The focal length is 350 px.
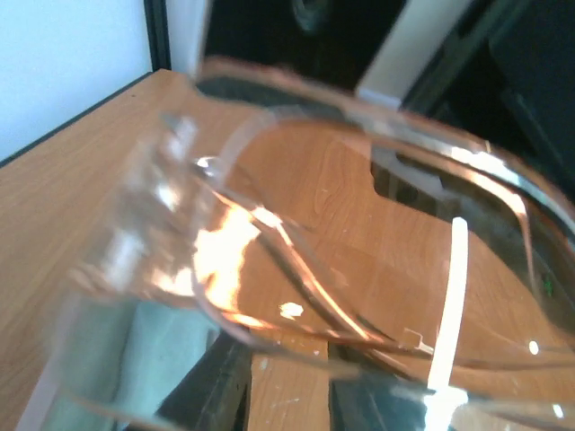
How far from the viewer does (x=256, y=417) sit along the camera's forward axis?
0.856 feet

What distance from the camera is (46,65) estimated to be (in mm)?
489

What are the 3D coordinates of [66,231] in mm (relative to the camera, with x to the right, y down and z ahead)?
(-231, 15, 368)

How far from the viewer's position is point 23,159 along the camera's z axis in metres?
0.445

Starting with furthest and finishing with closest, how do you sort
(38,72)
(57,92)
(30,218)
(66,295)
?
(57,92) > (38,72) > (30,218) > (66,295)

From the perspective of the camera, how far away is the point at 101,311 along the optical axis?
0.309 meters

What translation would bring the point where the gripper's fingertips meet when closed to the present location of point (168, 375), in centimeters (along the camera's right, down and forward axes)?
(-9.3, 9.1, 18.1)

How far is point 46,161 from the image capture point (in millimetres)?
447

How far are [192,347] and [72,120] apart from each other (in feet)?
1.425

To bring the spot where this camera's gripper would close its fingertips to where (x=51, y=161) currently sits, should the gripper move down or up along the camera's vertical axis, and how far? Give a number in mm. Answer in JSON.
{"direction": "up", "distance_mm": 106}

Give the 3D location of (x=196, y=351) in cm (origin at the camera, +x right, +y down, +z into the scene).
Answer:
(-7.4, 11.3, 29.3)

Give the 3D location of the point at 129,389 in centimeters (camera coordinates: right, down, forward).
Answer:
(-11.8, 13.2, 26.5)

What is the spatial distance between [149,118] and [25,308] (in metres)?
0.345

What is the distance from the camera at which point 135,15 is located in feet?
2.078

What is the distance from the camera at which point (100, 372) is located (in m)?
0.271

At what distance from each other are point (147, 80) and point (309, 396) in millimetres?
611

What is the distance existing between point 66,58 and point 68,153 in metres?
0.163

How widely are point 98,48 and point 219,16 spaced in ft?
2.048

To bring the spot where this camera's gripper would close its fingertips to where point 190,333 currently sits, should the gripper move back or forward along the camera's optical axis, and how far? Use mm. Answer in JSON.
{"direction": "forward", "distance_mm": 209}

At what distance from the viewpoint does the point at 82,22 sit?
52.8 cm

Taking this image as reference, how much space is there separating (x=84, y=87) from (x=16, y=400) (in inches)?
18.99

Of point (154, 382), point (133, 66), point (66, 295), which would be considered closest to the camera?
point (154, 382)

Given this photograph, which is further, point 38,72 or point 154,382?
point 38,72

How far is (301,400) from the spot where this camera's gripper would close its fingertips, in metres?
0.210

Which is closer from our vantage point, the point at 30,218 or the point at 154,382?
the point at 154,382

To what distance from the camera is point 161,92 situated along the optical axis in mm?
622
